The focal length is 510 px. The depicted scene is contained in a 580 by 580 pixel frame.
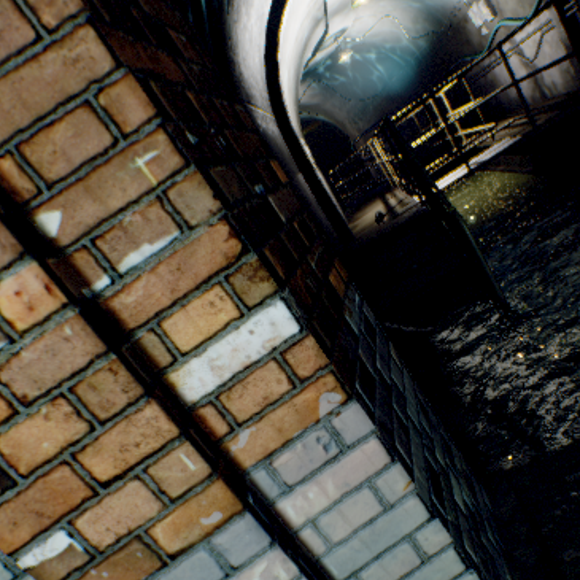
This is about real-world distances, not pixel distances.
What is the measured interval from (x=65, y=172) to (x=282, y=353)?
507mm

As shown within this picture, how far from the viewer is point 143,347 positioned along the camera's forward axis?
104 centimetres

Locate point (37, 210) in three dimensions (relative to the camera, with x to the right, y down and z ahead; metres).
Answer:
(-0.44, -0.13, 1.01)

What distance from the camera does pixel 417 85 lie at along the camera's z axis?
15710 millimetres

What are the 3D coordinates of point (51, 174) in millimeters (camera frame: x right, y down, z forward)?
(-411, -190, 1005)

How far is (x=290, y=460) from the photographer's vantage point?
1.08 meters

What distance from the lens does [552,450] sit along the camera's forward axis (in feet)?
8.44

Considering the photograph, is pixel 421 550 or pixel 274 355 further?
pixel 421 550

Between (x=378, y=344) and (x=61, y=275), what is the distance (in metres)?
1.03

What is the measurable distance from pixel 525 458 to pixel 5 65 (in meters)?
2.75

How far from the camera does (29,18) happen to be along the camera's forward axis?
3.23 feet

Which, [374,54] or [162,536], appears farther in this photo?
[374,54]

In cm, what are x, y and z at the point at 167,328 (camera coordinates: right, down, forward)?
(-23, 9, 104)

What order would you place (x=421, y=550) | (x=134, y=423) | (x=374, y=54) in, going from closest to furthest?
(x=134, y=423) → (x=421, y=550) → (x=374, y=54)

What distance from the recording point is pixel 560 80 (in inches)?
359

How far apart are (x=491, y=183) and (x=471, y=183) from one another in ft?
6.67

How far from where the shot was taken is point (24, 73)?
990 mm

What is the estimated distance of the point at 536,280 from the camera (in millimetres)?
5207

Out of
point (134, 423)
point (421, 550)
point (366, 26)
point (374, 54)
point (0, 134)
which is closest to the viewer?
point (134, 423)

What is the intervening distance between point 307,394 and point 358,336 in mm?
439

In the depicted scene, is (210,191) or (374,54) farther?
(374,54)

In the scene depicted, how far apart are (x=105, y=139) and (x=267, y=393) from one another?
555mm

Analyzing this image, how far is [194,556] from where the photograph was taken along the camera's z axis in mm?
918
